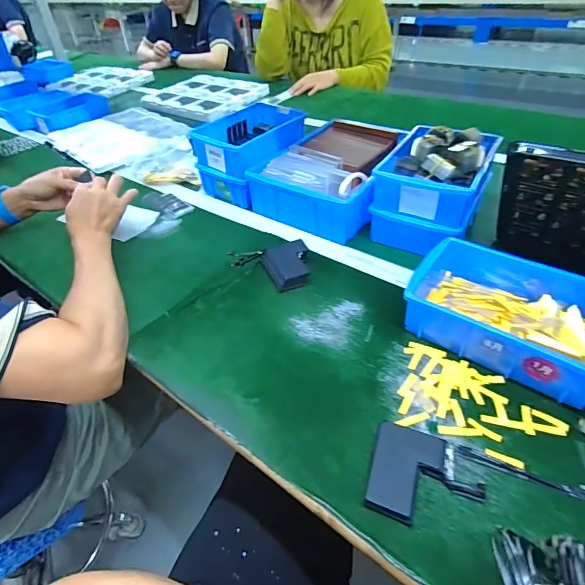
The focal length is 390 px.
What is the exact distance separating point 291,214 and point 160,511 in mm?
887

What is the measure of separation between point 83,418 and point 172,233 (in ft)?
1.178

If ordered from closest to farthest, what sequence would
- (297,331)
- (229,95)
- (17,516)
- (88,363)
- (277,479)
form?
1. (277,479)
2. (88,363)
3. (297,331)
4. (17,516)
5. (229,95)

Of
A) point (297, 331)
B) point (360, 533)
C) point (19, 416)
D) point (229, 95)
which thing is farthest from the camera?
point (229, 95)

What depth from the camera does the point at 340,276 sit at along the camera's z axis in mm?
555

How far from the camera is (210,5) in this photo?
1559mm

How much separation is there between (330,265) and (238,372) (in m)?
0.219

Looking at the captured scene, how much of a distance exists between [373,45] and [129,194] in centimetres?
112.1

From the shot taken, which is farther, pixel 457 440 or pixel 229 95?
pixel 229 95

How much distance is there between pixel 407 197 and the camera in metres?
0.545

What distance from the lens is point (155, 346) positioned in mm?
470

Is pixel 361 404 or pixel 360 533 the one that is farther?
pixel 361 404

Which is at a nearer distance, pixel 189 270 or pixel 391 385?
pixel 391 385

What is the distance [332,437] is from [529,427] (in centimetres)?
18.7

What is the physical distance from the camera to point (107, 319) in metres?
0.439

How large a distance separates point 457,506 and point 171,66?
1810 mm

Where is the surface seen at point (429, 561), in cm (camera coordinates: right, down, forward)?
(10.4, 20.5, 31.6)

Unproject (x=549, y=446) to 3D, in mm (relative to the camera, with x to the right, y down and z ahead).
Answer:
(235, 141, 382)

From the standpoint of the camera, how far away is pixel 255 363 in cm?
45.1

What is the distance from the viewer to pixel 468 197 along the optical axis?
507 mm

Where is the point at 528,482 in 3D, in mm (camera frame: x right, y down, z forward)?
(202, 163, 359)

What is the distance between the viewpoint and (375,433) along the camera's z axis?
38.5 centimetres

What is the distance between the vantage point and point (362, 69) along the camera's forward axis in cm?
129.9
